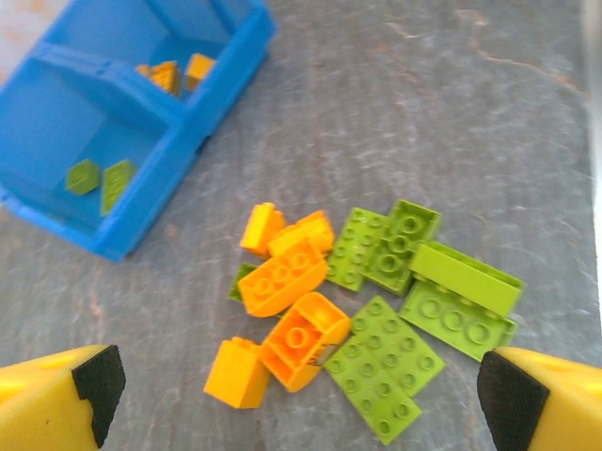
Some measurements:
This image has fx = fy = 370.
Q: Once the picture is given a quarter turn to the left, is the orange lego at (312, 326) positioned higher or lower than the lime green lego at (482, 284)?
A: Lower.
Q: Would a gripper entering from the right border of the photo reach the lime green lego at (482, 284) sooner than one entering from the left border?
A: Yes.
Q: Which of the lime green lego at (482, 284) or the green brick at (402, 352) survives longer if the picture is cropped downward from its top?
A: The green brick.
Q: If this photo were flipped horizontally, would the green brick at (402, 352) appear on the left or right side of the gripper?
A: Left.
